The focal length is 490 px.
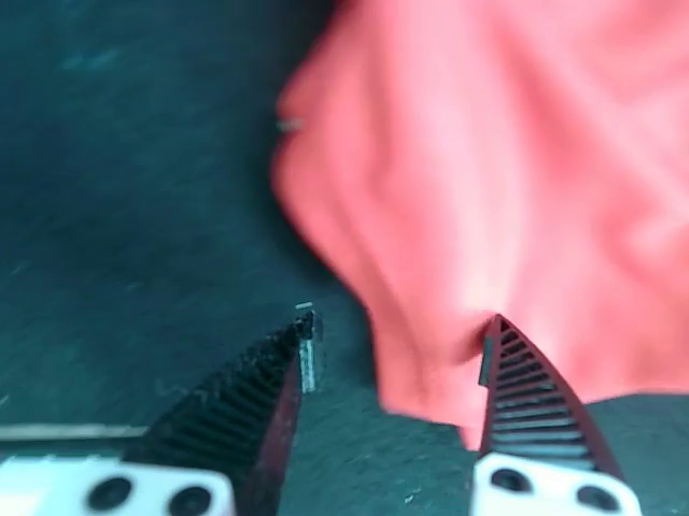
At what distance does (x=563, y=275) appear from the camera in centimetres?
13.5

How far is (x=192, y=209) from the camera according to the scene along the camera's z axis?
0.414 feet

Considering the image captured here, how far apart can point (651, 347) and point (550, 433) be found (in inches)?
2.85

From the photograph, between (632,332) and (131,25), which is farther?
(632,332)

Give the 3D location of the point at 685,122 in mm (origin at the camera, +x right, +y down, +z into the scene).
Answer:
(80, -30, 114)

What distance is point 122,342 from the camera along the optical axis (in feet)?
0.472

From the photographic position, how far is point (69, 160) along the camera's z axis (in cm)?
12.2

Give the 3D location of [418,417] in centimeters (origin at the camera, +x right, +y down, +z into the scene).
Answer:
(2.5, 5.3, 15.5)

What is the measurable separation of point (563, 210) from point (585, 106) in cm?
2.7

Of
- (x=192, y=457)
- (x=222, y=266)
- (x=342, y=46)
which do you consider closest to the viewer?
(x=192, y=457)

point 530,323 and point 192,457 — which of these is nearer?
point 192,457

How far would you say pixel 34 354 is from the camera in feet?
0.478

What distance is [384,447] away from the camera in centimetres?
16.1

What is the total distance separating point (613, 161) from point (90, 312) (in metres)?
0.144

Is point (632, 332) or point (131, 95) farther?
point (632, 332)

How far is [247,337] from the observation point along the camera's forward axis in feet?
0.469

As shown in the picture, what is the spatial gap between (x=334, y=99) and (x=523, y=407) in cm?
7.7

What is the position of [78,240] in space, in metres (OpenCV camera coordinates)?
(-0.069, -0.003, 0.131)

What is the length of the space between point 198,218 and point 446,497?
0.126 meters

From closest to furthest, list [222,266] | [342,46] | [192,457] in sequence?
[192,457] < [342,46] < [222,266]

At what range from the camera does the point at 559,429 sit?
3.44 inches

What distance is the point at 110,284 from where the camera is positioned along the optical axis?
0.446ft

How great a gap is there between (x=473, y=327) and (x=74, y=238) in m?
0.110
